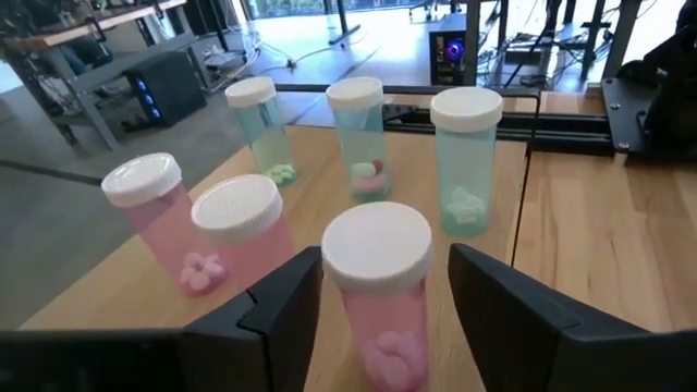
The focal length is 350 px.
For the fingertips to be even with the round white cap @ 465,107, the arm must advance 39 mm.
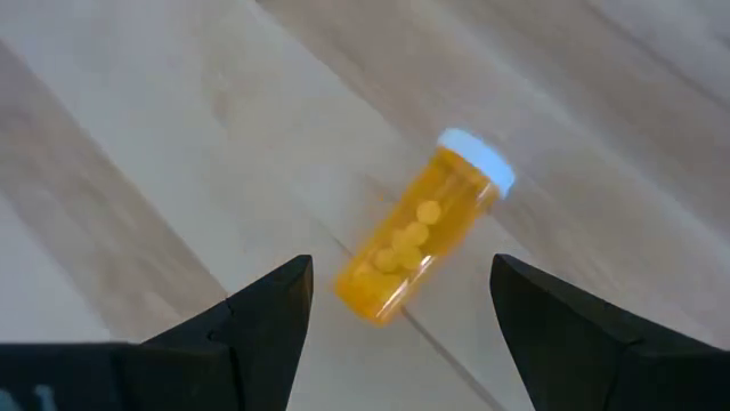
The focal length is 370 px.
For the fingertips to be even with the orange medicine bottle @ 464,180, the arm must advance 13 mm.
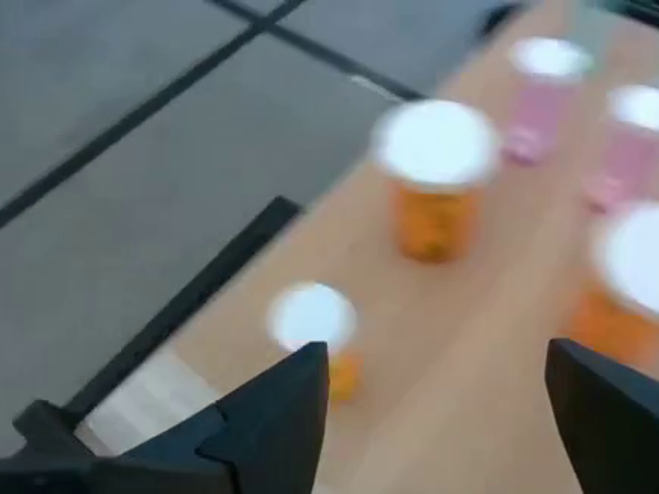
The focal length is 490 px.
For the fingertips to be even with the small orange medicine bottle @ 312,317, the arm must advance 53 mm.
